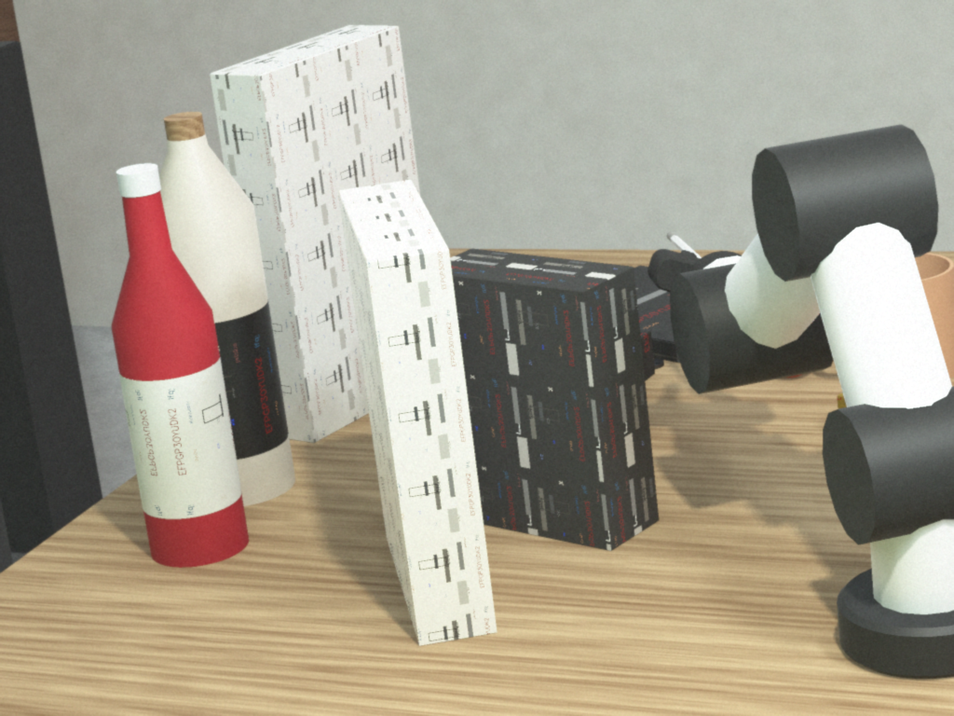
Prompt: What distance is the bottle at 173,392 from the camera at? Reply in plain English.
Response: Estimated at 1.74 meters.

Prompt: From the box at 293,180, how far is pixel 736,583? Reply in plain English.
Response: Best guess: 0.55 meters.

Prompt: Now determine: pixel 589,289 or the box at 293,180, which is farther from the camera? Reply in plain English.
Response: The box at 293,180, it's more distant.

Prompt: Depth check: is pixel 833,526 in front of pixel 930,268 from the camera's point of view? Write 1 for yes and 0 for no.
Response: 1

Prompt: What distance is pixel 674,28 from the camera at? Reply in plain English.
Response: 4.46 meters from the camera.

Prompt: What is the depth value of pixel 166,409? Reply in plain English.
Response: Estimated at 1.75 meters.

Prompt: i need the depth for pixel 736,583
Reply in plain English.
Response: That's 1.65 meters.

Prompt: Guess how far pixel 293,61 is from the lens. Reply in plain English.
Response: I'd estimate 1.95 meters.

